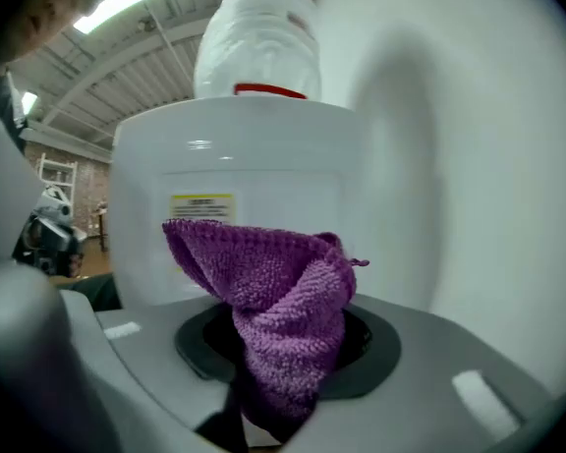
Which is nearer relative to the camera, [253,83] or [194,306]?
[194,306]

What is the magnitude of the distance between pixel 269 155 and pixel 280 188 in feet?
0.11

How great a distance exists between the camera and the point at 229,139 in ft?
0.40

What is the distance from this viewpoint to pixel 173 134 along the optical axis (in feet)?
0.38

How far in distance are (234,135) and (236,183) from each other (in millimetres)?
47

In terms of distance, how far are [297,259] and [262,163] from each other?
0.332 ft

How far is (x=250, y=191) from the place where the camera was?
13.3 centimetres

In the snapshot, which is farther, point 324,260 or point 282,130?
point 282,130

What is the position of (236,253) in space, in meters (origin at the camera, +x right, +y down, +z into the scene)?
(-0.020, 0.012, 0.063)

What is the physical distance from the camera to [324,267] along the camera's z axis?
6.3 cm

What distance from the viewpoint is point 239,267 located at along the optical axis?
0.213 ft

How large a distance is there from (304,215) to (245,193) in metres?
0.06

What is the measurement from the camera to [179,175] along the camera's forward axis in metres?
0.12

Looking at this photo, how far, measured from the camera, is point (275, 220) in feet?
0.46

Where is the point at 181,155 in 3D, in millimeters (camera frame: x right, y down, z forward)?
(-100, -67, 120)

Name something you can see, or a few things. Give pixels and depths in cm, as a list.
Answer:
- cloth (272, 291): 6.4 cm
- panel (235, 163): 12.8 cm

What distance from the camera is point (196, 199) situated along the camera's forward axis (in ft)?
0.42

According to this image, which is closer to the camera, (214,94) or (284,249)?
(284,249)
